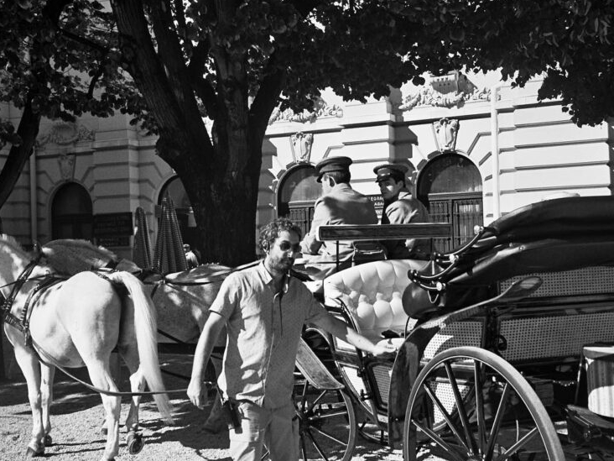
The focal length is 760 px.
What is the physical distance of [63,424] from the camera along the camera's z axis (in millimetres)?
7939

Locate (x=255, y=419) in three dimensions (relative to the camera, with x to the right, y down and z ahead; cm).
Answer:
(-27, 99, 397)

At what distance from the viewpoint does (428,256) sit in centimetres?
542

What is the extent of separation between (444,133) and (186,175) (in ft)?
36.2

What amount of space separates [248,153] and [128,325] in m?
2.77

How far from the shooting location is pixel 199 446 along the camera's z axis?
6.81m

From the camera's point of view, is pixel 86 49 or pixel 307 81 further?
pixel 86 49

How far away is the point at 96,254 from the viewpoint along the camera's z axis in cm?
749

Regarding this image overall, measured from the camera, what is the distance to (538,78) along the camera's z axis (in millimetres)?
16610

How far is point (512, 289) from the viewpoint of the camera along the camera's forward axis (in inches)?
140

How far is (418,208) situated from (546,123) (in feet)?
36.1

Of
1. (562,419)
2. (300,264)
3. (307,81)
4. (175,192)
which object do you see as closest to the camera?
(562,419)

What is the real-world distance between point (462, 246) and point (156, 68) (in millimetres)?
5760

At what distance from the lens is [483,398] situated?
148 inches

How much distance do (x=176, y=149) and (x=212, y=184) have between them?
1.90ft

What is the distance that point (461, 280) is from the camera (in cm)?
384

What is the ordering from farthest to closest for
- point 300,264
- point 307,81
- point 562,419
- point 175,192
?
point 175,192 > point 307,81 > point 300,264 > point 562,419

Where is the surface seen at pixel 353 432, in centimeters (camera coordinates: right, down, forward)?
(30, 132, 498)

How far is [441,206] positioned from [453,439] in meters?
14.9

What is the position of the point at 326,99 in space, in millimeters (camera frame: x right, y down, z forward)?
(522, -3475, 20154)

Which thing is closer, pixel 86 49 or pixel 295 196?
pixel 86 49

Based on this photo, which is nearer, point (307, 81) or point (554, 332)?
point (554, 332)

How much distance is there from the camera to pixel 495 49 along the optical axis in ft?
30.7
